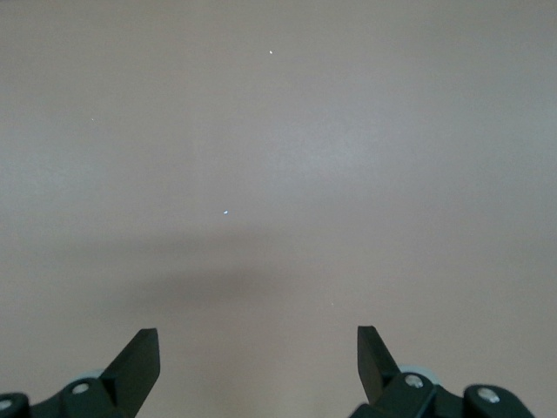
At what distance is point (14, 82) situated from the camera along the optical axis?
1.955 feet

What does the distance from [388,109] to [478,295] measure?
15.60 inches

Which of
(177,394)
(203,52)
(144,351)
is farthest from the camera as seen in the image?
(177,394)

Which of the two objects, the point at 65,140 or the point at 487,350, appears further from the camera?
the point at 487,350

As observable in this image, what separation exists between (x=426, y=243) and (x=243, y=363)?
41.9cm

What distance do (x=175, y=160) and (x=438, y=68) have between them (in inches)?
20.01

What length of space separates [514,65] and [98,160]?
2.562 feet

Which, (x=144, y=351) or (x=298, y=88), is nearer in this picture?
(x=144, y=351)

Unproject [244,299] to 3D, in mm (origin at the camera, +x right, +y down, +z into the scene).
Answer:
(-69, 167, 635)

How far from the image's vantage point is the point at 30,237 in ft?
2.023

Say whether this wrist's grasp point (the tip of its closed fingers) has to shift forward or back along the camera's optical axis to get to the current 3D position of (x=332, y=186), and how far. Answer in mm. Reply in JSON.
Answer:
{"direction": "forward", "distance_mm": 459}

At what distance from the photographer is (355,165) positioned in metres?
0.621

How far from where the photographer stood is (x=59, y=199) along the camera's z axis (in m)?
0.613

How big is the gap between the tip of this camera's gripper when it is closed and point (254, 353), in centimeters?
52.8

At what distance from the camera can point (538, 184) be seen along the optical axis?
63.0 centimetres

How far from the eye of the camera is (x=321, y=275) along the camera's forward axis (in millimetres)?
635

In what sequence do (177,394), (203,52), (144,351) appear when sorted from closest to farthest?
1. (144,351)
2. (203,52)
3. (177,394)

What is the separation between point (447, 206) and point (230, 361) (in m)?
0.508

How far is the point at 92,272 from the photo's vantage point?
2.050 feet

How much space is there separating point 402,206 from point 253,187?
28.0cm

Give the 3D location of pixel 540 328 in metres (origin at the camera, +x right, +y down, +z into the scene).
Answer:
(0.507, 0.231, 0.652)

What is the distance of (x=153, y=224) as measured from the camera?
2.037 ft

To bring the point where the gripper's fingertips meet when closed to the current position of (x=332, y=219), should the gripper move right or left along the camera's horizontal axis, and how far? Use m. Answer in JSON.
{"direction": "right", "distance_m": 0.106}

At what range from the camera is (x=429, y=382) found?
10.4cm

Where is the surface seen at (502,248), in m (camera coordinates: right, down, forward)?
(0.424, 0.073, 0.639)

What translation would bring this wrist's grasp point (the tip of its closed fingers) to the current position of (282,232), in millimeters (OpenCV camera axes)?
(14, -18, 464)

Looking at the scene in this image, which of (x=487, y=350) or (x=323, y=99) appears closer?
(x=323, y=99)
